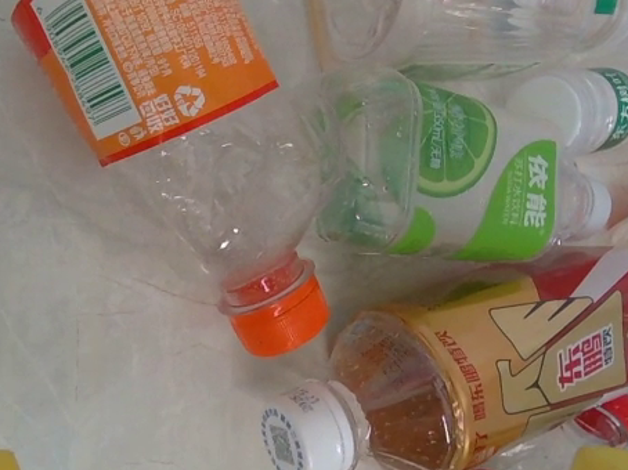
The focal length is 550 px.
Prompt: Taking depth into account, what's the distance between the white cap at (309, 437) and the orange-capped bottle at (152, 64)? In cm, please. No need to be exact.
Response: 11 cm

Prompt: Tell me how far it is between the spot at (150, 127) and the spot at (421, 162). In cm, please. No need to be exact.
Response: 8 cm

Prompt: How far apart are the spot at (94, 14) and the spot at (140, 322) in real space, point to point? In cm, please. No need to be exact.
Response: 10 cm

Prompt: the depth at the spot at (140, 322)? In cm, please. No need to be exact.
Response: 17 cm

